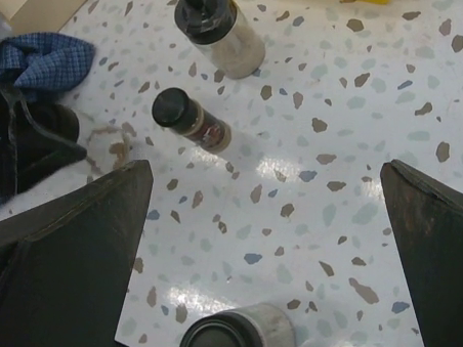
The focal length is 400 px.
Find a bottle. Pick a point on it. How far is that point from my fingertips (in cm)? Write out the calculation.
Where the fingertips would meet: at (264, 167), depth ≈ 14.9 cm
Bottle: at (209, 17), depth ≈ 40.2 cm
Forward = object depth - fingertip depth = 40.2 - 14.9 = 25.3 cm
Right of the fingertips ≈ -5.7 cm
Down from the fingertips ≈ -11.9 cm
Straight-line distance = √(forward² + right² + down²) = √(25.3² + (-5.7)² + (-11.9)²) = 28.5 cm
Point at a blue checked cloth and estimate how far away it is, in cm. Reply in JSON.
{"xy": [45, 63], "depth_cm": 54.5}
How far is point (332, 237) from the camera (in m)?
0.399
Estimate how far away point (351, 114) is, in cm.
43.5
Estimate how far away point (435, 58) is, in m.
0.424
